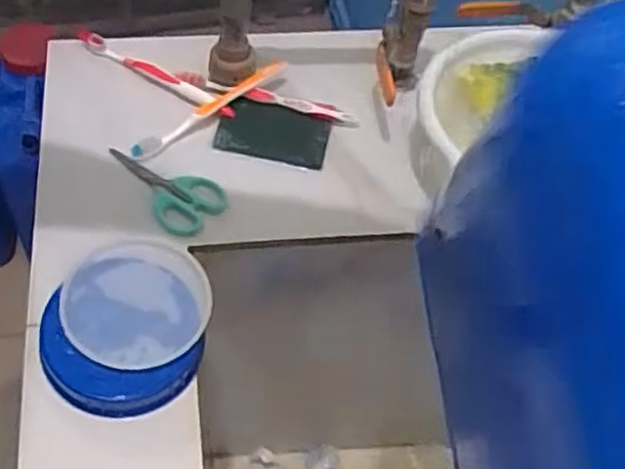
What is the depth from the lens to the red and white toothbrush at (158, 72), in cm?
73.3
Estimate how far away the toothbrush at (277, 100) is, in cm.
71.1
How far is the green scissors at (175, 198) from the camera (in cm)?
65.7
